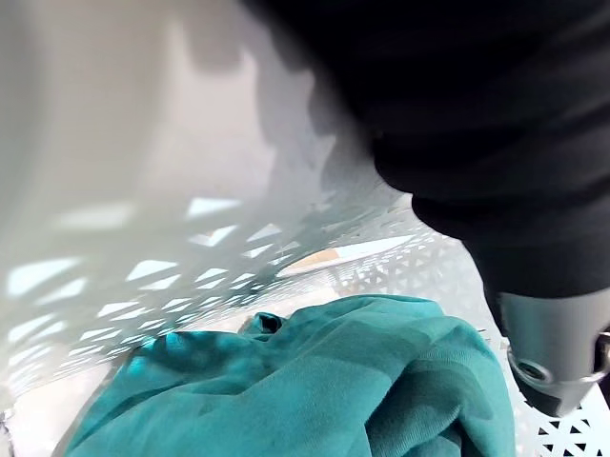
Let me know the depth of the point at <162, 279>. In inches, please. 4.0in.
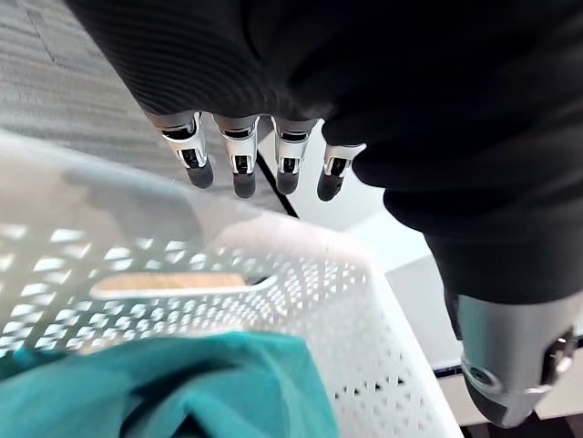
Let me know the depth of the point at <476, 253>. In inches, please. 2.5in.
